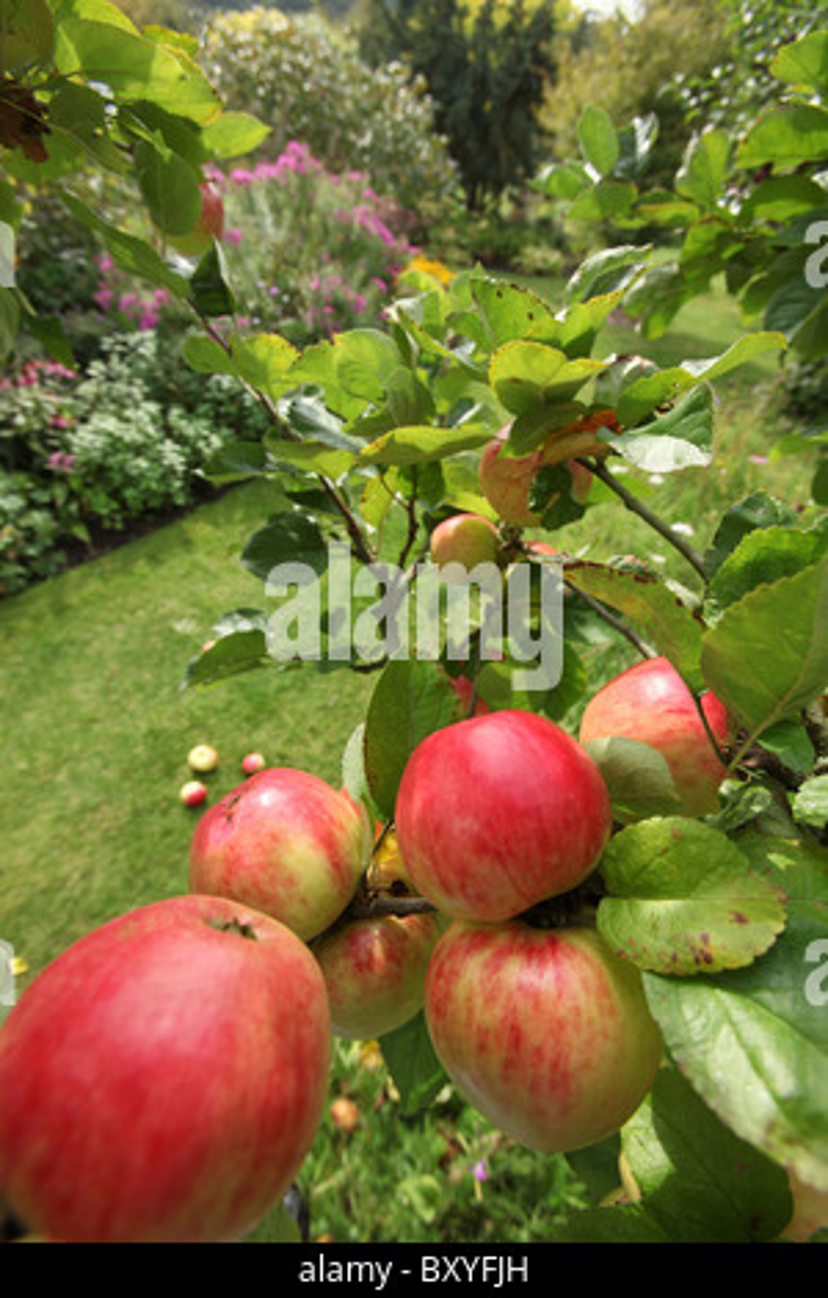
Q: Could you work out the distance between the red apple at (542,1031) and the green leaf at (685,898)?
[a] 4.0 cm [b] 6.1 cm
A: [b]
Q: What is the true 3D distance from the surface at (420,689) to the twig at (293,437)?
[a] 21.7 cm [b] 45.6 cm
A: [a]
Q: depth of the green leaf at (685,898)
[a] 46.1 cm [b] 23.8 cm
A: [b]
